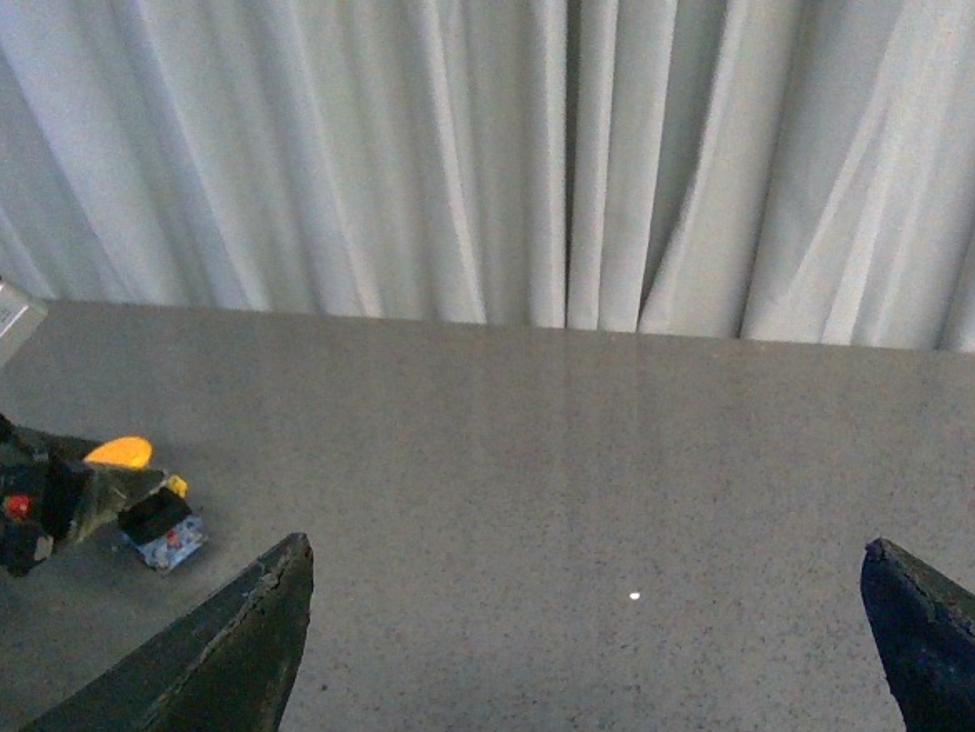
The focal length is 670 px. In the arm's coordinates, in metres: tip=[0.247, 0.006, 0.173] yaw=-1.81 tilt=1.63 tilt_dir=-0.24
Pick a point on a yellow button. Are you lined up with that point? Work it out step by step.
Yellow button: pixel (130, 451)
Spot straight below the gripper: below the picture
Error right in the picture ≈ -0.242 m
Error up in the picture ≈ 0.242 m
Picture right, in the arm's axes = (cos(yaw), sin(yaw)) = (cos(-1.81), sin(-1.81)) = (-0.237, -0.972)
Picture up, in the arm's axes = (-sin(yaw), cos(yaw)) = (0.972, -0.237)
Move = error right · picture right + error up · picture up = -0.242 · (-0.237, -0.972) + 0.242 · (0.972, -0.237) = (0.293, 0.178) m
Goal = tip + move = (0.247, 0.006) + (0.293, 0.178) = (0.540, 0.184) m
Length of the move = √(0.293² + 0.178²) = 0.343 m
Lined up (within 0.02 m)? 0.343 ≥ 0.02, so no
